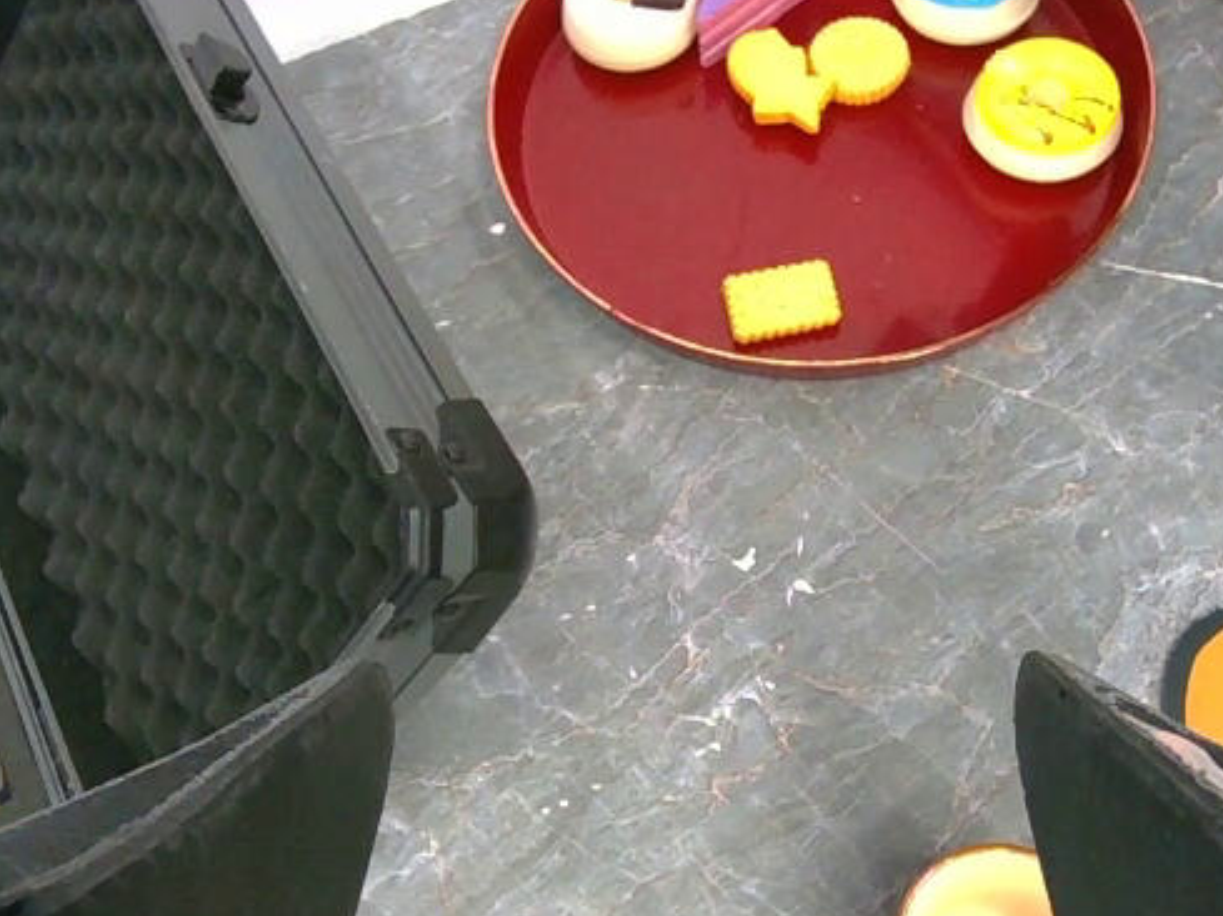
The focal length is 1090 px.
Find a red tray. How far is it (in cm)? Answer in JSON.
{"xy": [669, 196], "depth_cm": 49.9}
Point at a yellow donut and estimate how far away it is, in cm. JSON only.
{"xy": [1044, 96], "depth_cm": 47.2}
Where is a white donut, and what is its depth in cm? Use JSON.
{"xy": [626, 33], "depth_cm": 50.4}
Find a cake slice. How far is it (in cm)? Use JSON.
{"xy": [736, 1], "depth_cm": 50.3}
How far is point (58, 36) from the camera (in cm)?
39.0
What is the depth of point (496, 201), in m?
0.51
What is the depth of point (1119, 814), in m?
0.11
